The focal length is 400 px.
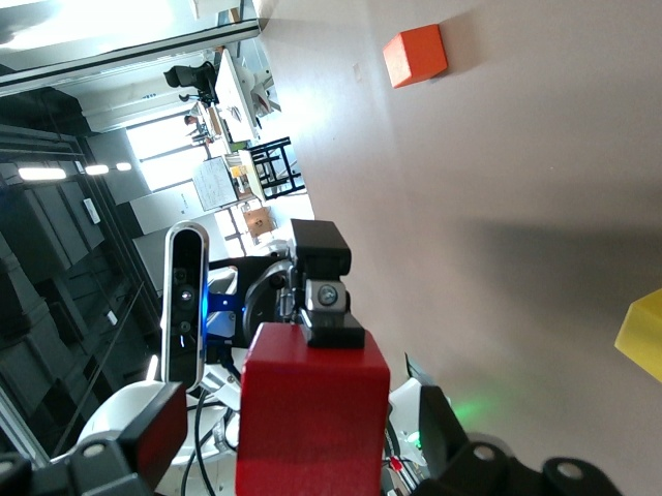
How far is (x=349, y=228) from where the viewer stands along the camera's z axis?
104.0cm

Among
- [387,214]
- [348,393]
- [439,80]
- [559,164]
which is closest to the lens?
[348,393]

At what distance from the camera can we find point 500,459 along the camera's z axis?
10.2 centimetres

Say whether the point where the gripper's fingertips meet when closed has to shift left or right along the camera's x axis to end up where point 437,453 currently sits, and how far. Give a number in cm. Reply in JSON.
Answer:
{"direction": "right", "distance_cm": 4.3}

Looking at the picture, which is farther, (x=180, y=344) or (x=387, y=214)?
(x=387, y=214)

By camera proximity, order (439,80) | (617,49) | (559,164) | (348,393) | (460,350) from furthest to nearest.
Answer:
1. (460,350)
2. (439,80)
3. (559,164)
4. (617,49)
5. (348,393)

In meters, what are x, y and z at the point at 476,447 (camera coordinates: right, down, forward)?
(0.039, 0.054, 0.107)

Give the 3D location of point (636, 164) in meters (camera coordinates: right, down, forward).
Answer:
(0.219, -0.061, 0.286)

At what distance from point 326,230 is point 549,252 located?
26.1 centimetres

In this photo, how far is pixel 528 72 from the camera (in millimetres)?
346

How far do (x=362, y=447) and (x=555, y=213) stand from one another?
305mm

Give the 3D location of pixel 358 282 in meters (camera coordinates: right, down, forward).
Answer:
(0.070, 0.094, 1.139)

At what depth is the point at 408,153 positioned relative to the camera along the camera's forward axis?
0.60m

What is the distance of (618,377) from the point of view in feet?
1.22

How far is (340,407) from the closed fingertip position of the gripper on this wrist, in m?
0.02

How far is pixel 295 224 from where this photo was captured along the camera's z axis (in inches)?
10.41

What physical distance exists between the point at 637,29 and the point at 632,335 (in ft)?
0.67

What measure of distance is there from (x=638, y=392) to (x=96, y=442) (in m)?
0.42

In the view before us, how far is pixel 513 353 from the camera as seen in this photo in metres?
0.52

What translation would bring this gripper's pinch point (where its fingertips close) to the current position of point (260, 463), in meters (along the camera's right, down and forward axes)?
(-0.021, 0.032, 0.007)

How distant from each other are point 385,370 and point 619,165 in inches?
10.13

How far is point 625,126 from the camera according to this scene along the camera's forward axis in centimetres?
28.4

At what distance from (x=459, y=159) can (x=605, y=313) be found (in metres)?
0.23

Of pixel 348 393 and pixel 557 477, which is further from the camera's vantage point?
pixel 348 393

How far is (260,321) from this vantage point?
12.87 inches

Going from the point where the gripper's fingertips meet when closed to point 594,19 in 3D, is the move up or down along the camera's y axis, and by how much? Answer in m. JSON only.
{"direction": "up", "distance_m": 0.222}

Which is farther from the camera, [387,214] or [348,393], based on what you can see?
[387,214]
